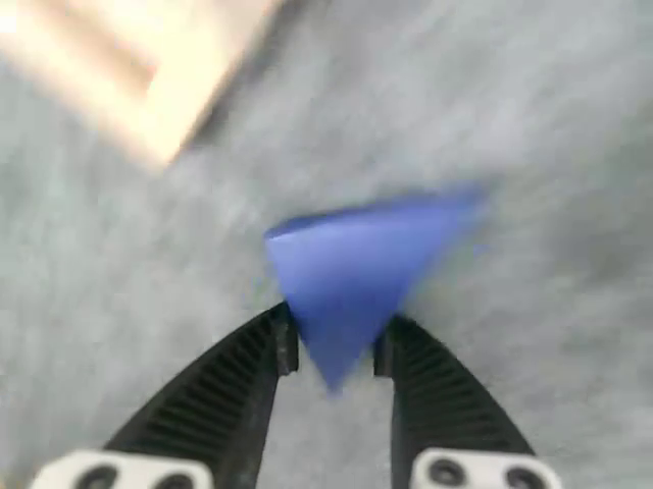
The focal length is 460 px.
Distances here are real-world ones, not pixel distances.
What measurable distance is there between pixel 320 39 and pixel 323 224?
3.9cm

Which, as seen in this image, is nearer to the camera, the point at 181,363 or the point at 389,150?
the point at 389,150

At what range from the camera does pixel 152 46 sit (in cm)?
8.9

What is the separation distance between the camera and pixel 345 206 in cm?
10.6

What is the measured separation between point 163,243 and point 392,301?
0.06m

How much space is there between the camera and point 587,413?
13.1 cm

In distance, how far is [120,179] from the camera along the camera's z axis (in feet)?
0.35

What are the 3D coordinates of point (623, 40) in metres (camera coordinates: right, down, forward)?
(0.053, -0.038, 0.085)

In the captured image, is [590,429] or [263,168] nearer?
[263,168]

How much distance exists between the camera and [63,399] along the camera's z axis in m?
0.14

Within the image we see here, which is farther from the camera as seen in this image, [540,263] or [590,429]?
[590,429]

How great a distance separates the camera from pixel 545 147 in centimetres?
9.6

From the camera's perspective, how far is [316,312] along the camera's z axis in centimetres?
11.5

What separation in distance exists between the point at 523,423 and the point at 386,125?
0.10 m

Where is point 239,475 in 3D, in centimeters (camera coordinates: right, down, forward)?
(-1.7, 4.0, 8.1)

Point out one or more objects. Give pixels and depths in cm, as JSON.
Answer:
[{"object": "blue triangle", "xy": [362, 265], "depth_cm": 10.6}]

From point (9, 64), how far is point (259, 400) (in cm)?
8.8

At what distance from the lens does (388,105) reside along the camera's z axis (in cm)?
9.4
